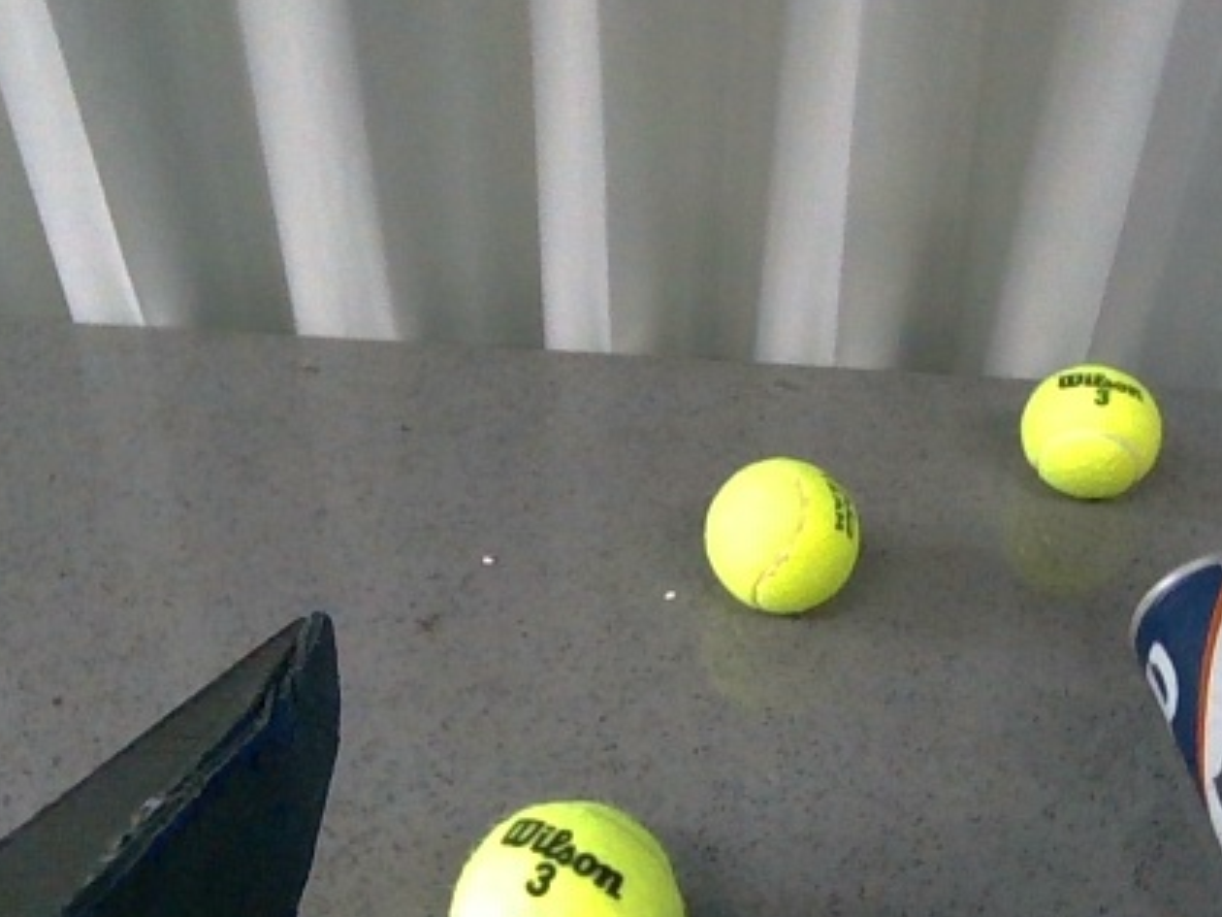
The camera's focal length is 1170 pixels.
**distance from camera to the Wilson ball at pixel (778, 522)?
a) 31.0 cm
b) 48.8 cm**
b) 48.8 cm

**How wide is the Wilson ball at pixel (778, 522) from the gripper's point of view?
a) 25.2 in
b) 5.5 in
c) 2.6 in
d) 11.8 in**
c) 2.6 in

